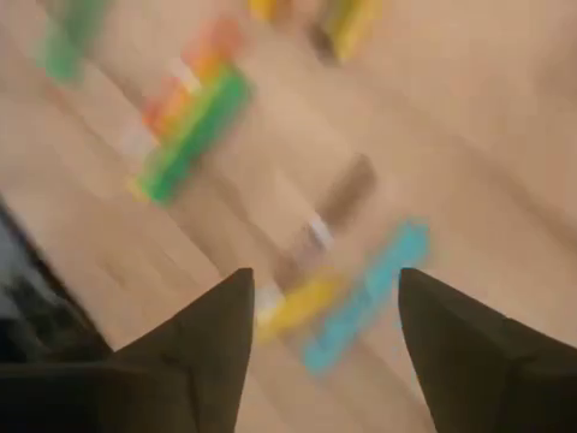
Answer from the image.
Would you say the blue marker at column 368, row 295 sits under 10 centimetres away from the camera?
no
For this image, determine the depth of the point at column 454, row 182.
23.1 centimetres
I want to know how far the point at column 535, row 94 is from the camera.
21.1 centimetres
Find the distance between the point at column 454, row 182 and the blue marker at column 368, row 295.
9.1 centimetres
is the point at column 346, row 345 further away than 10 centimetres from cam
yes
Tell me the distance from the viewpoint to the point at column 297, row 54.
26.8 centimetres
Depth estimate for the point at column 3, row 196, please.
42.7 centimetres
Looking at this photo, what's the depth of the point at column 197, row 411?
6.0 centimetres
